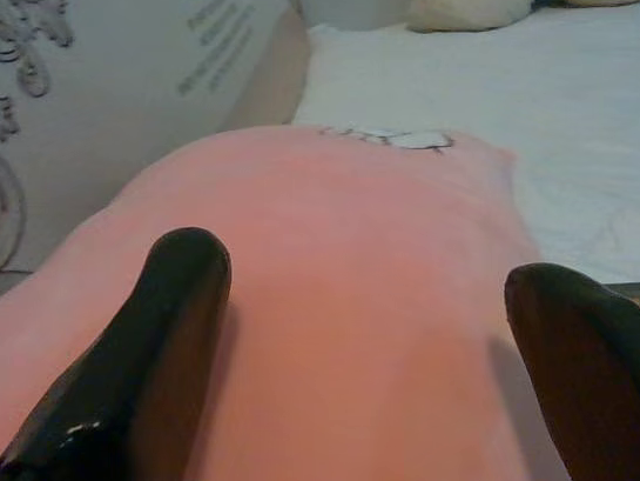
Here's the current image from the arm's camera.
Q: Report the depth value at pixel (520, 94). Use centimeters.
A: 61
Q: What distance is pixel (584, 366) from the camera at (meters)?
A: 0.08
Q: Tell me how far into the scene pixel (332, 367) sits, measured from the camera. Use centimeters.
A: 11
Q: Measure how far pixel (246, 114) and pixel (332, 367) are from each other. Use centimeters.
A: 46
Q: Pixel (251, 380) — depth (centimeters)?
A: 11
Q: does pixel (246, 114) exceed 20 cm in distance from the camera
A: Yes.
